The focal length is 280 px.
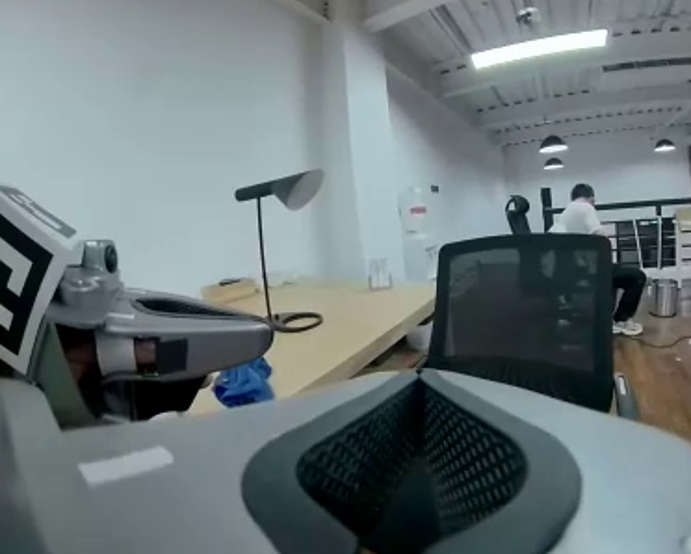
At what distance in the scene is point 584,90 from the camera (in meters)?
2.676

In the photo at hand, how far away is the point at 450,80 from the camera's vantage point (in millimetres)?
2936

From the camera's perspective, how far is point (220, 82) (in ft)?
4.362

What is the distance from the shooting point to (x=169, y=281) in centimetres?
131.7

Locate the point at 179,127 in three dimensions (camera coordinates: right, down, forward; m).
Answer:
(-0.860, -0.688, 1.246)

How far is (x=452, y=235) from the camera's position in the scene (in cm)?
347.8

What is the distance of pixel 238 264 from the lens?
61.62 inches

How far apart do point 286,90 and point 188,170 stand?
828 millimetres

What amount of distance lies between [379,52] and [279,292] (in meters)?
1.984

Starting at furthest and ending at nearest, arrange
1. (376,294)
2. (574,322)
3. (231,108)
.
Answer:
1. (231,108)
2. (376,294)
3. (574,322)

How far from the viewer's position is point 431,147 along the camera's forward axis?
3031mm

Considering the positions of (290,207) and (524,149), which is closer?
(290,207)

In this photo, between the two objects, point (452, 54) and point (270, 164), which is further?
point (452, 54)

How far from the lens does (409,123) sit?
2.681 m

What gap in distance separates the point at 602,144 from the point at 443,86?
3.014 meters

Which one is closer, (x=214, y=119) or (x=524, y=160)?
(x=214, y=119)

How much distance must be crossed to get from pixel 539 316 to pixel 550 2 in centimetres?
294.5

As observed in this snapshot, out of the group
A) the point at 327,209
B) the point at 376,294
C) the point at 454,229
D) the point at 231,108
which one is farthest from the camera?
the point at 454,229

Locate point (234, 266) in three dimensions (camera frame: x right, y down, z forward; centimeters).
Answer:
(-59.7, -4.6, 154.8)

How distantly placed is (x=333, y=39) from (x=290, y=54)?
34.6cm

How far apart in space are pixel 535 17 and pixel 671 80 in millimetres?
2915

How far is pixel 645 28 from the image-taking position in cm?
111.2

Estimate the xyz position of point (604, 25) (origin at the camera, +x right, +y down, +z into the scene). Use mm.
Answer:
(2495, -2589, 1339)
